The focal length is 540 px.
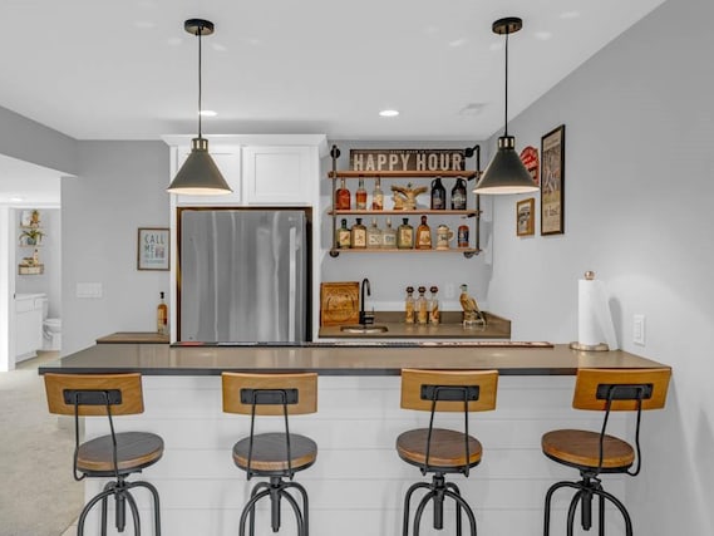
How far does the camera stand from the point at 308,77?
2.96m

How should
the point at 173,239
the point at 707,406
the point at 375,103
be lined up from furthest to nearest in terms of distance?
1. the point at 173,239
2. the point at 375,103
3. the point at 707,406

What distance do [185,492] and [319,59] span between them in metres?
2.16

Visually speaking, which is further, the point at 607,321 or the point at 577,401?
the point at 607,321

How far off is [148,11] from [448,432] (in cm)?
212

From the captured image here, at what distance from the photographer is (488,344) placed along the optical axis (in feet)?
8.96

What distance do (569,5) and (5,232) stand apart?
6827 millimetres

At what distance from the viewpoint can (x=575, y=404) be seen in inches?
79.6

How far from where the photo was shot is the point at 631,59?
7.62ft

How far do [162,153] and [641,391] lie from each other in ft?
13.0

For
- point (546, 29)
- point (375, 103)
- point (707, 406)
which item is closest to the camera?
point (707, 406)

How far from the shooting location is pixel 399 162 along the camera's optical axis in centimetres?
443

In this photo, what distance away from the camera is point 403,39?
96.2 inches

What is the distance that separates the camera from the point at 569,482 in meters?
2.10

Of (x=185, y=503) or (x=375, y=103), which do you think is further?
(x=375, y=103)

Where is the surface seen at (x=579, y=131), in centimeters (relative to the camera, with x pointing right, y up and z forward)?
(116, 71, 281)

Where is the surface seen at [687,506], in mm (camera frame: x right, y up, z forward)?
(1224, -884, 1996)

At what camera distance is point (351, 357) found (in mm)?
2397

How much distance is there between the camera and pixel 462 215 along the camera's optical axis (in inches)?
174

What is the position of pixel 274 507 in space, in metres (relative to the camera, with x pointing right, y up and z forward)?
(-0.32, -0.93, 2.10)

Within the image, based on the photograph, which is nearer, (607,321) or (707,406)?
(707,406)

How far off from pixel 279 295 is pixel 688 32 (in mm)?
2877

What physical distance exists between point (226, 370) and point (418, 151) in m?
2.84
